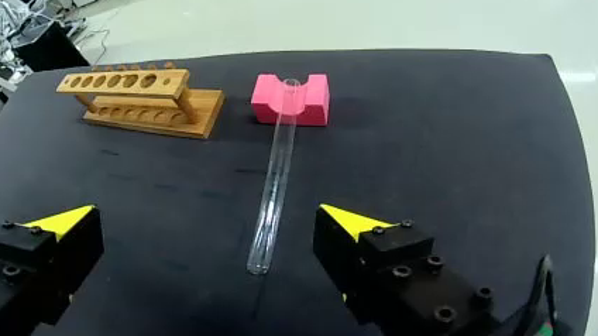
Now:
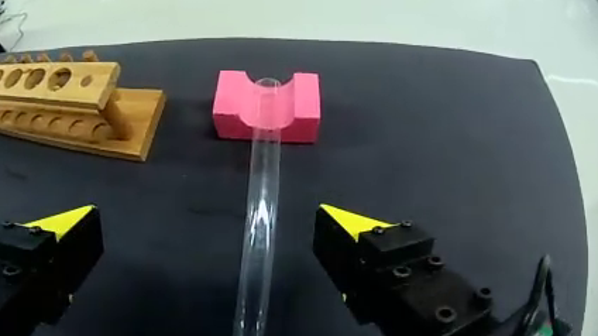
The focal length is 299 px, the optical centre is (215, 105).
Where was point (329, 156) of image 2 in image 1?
[336, 135]
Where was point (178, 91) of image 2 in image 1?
[233, 90]
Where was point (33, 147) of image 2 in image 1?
[124, 132]
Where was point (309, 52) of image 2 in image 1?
[332, 59]
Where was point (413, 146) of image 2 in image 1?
[407, 129]
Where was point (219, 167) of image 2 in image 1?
[256, 142]
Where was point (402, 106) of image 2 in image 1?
[403, 98]
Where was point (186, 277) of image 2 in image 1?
[225, 216]
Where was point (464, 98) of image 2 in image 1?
[464, 90]
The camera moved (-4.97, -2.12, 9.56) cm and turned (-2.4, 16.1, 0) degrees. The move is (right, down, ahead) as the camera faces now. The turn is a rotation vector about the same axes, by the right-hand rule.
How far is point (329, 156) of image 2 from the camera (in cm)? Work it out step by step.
Match in image 1: (336, 135)
Lens distortion: too large to triangulate
Depth by eye ≈ 22.0 cm
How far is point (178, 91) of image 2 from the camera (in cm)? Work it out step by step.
Match in image 1: (233, 90)
Lens distortion: small
With the camera's turn undone = (233, 90) rotated by (2.4, -16.1, 0) degrees = (148, 77)
Shift in x = 148 - 178 = -30 px
Pixels from centre = 148 - 215 = -67 px
Depth = (focal length * move right - pixels from centre * move ahead) / shift = (299 * (-4.97) - (-67) * 9.56) / (-30) = (-1486.03 - (-640.52)) / (-30) = -845.51 / (-30) = 28.2 cm
